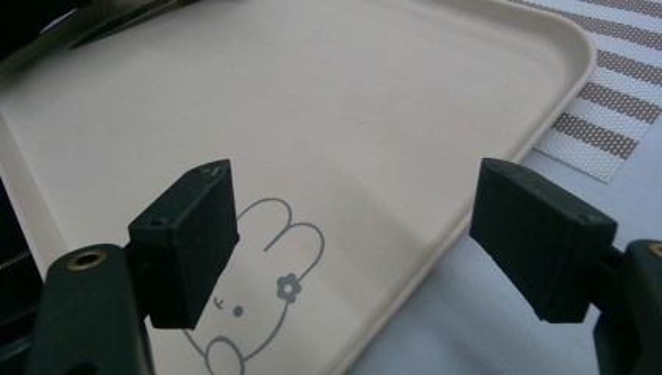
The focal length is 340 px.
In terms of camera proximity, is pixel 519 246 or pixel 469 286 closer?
pixel 519 246

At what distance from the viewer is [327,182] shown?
0.543ft

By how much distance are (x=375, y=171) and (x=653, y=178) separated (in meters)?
0.110

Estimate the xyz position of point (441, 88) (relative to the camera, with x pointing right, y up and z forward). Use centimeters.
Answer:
(5.8, 5.2, 17.8)

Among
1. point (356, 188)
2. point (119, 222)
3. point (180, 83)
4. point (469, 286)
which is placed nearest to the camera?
point (469, 286)

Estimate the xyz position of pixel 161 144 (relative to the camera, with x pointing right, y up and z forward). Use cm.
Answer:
(-10.4, 2.6, 20.9)

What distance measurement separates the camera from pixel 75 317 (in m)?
0.054

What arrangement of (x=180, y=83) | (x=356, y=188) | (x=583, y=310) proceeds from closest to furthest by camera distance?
(x=583, y=310)
(x=356, y=188)
(x=180, y=83)

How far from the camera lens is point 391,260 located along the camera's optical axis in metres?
0.138

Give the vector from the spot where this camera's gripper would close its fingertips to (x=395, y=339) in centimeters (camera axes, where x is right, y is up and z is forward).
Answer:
(1.5, -5.0, 1.2)

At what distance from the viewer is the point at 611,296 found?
66 mm

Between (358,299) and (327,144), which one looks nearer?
(358,299)

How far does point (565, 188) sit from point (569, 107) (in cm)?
4.5

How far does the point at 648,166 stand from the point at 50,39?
42.8cm

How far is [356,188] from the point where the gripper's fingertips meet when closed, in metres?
0.048

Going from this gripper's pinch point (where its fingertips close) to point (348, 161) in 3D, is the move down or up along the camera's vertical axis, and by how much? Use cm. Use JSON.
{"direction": "up", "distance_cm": 1.9}

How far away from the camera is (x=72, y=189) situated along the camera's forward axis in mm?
207

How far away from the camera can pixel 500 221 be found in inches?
3.55

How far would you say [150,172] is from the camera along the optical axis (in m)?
0.198

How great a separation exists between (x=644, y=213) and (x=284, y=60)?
0.650ft

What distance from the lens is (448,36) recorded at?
196mm

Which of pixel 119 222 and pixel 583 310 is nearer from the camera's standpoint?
pixel 583 310

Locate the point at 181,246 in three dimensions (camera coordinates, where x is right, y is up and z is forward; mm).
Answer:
(-31, -12, 70)

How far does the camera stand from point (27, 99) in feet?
0.890

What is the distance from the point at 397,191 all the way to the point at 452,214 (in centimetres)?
2.6

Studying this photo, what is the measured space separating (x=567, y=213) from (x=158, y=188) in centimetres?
19.0

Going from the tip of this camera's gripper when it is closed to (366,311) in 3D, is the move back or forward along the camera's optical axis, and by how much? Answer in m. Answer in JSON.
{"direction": "forward", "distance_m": 0.018}
